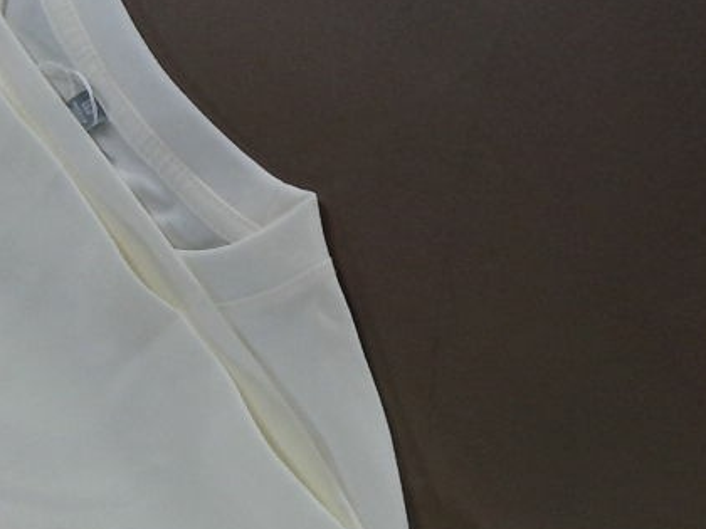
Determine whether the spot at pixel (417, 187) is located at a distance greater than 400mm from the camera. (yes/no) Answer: no
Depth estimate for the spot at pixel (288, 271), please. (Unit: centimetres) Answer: I'd say 26.8cm.
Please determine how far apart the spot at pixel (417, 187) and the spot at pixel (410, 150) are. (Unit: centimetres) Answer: I get 1.2cm.
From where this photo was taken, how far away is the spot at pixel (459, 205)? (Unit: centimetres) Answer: It's roughly 25.0cm from the lens.
